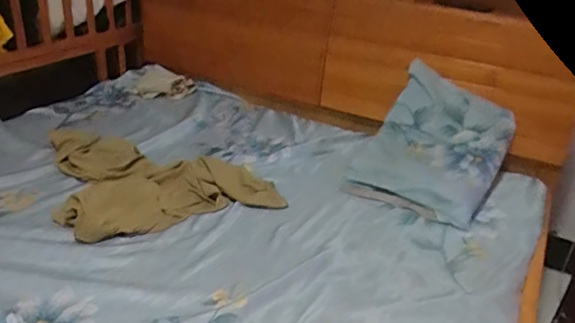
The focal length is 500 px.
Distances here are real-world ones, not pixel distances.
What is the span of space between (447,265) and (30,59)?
1.488m

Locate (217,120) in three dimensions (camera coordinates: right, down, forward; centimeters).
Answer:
(-23.1, -13.7, 166.2)

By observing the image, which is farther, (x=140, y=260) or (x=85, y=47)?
(x=85, y=47)

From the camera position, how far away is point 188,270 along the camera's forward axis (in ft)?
3.226

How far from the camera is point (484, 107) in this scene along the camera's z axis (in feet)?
4.515

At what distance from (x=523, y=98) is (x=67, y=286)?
3.952ft

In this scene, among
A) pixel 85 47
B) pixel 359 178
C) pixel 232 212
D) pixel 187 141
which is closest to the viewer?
pixel 232 212

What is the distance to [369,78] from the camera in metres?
1.563

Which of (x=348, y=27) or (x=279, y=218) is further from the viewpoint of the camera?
(x=348, y=27)

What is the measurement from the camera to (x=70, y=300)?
0.868 meters

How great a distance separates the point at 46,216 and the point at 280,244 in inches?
20.30

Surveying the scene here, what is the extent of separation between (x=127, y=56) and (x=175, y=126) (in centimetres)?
66.0

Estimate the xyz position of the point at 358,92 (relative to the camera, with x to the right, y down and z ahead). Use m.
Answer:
(0.227, -0.219, 1.594)

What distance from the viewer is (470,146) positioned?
1305 millimetres

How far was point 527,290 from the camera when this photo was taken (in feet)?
3.420

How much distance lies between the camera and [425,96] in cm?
139.2

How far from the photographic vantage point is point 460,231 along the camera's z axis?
1.160 meters

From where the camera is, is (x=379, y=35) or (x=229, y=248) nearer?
(x=229, y=248)

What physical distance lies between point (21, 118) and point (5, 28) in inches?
10.25

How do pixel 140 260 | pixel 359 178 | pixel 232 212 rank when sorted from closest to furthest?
pixel 140 260
pixel 232 212
pixel 359 178

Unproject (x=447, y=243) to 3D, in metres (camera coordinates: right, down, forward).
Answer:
(0.358, 0.184, 1.122)

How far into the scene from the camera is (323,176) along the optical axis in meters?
1.358

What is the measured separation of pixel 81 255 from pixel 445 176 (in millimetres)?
857
